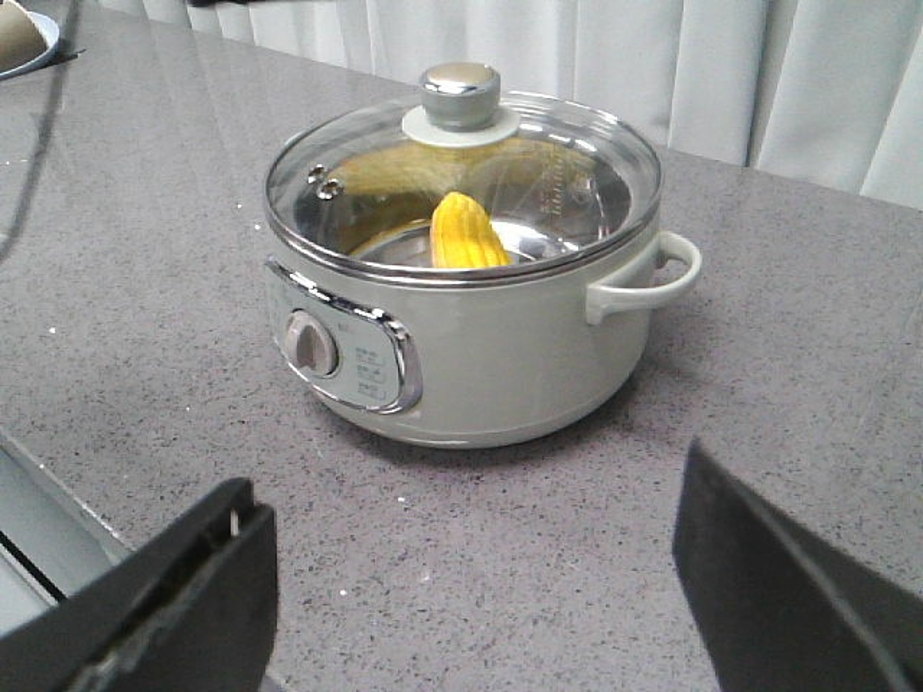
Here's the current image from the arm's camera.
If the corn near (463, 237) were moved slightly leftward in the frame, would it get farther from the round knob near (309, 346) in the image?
no

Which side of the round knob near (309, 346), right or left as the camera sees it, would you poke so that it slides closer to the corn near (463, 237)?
left

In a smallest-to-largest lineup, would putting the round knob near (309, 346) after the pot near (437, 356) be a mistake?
yes

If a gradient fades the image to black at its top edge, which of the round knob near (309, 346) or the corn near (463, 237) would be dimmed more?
the corn

